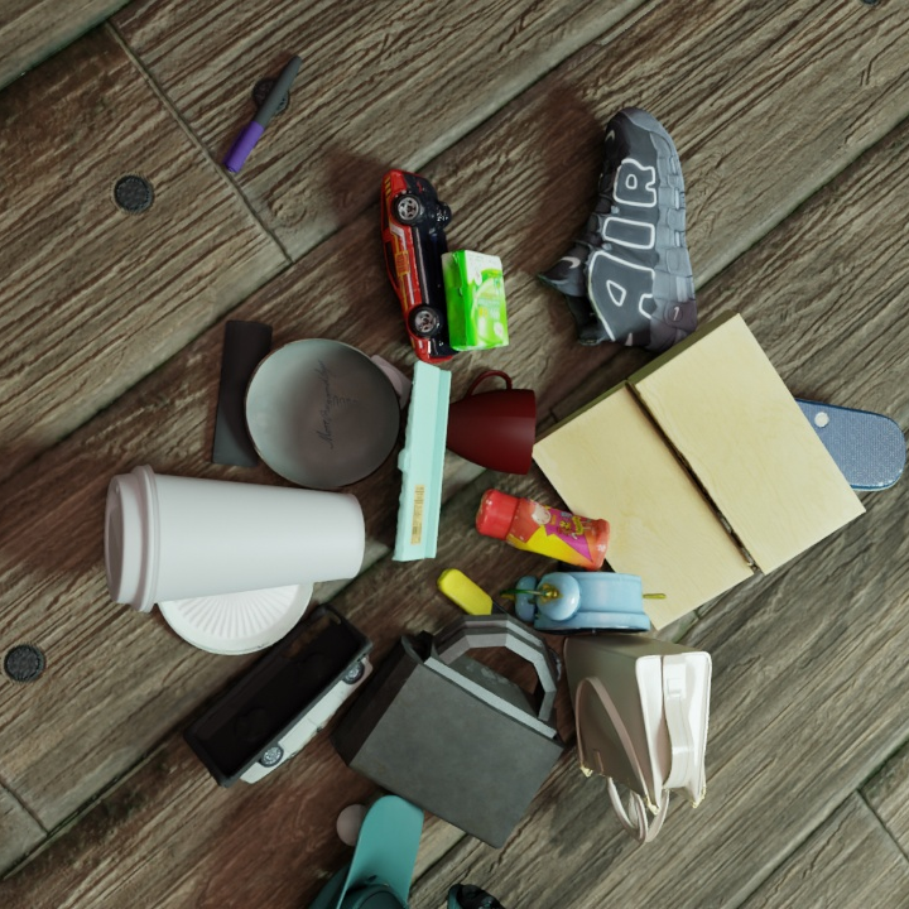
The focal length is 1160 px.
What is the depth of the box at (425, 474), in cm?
111.7
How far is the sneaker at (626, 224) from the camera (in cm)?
118.7
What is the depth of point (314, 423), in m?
1.09
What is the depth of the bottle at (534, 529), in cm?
117.7
